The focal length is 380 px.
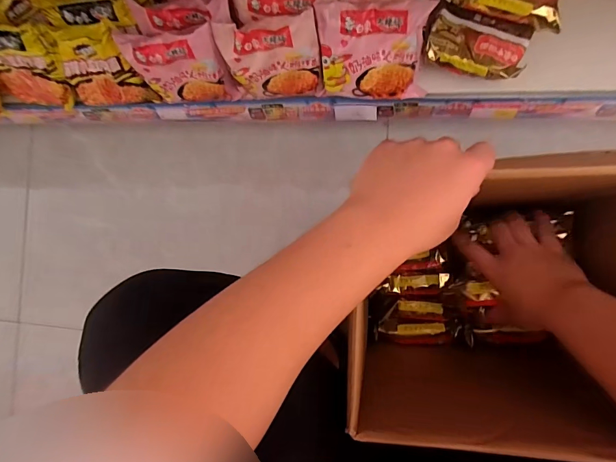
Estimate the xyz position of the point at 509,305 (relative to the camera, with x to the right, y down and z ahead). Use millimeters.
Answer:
(229, 84, 436)

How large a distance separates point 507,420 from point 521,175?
262 mm

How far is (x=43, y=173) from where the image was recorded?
0.86 meters

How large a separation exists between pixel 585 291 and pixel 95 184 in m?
0.89

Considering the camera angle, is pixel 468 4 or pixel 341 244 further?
pixel 468 4

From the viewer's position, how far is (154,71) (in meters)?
0.58

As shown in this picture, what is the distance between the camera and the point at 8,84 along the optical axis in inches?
26.85

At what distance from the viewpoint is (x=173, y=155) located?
821 mm

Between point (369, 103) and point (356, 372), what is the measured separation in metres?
0.43

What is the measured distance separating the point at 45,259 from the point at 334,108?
0.75 metres

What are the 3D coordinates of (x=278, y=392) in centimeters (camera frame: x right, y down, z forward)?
(-2.0, 11.0, 26.1)

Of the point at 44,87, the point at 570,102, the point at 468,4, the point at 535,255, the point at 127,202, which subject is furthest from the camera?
the point at 127,202

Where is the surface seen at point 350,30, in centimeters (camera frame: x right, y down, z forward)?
(5.8, -27.4, 52.6)

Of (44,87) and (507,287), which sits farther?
(44,87)

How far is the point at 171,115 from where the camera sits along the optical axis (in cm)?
70.7

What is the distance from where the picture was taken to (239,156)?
2.558 ft

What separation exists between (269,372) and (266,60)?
0.46m

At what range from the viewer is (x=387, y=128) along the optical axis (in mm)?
736

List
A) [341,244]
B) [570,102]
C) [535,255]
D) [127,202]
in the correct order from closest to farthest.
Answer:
[341,244] → [535,255] → [570,102] → [127,202]

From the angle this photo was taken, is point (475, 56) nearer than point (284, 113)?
Yes

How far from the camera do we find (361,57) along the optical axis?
549 millimetres

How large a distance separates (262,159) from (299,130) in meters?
0.09

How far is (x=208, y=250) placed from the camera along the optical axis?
0.80m
